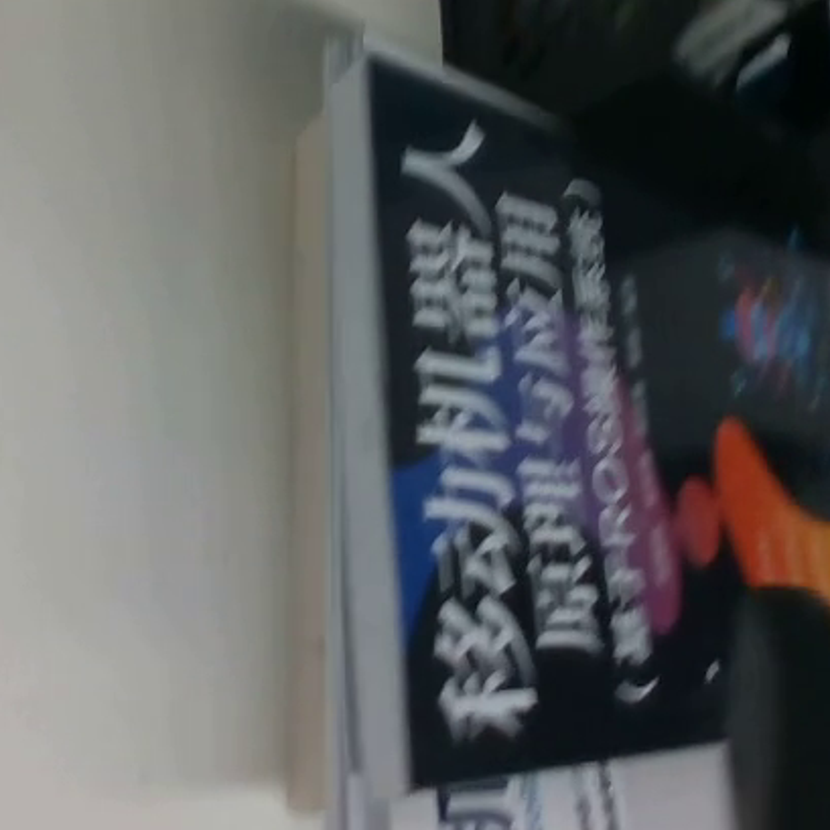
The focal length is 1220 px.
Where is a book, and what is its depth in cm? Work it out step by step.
Location: (615, 419)
Endpoints: (574, 146), (638, 764)
Size in the image = √((638 - 574)² + (764 - 146)²) = 621 px
Real size ≈ 18.7 cm
Distance = focal length · real size / size in the image = 1220 · 18.7 / 621 = 36.7 cm
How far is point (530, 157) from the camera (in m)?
0.375
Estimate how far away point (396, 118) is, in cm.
33.7
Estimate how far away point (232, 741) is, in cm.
30.8
